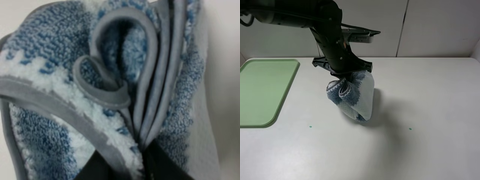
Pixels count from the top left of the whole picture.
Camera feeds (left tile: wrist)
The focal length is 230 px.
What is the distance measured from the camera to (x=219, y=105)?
0.24 metres

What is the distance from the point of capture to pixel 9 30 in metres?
0.23

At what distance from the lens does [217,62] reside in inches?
9.22

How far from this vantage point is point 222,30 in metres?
0.23

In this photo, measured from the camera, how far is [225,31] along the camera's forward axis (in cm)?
23.2

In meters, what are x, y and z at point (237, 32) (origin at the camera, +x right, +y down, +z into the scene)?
(0.119, -0.058, 0.233)

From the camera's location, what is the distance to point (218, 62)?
23.4cm

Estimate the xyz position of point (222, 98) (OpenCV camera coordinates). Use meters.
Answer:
(0.106, 0.010, 0.237)

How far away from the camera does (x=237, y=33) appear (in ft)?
0.76

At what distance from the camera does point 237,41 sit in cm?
23.3

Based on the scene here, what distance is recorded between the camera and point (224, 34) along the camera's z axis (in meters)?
0.23
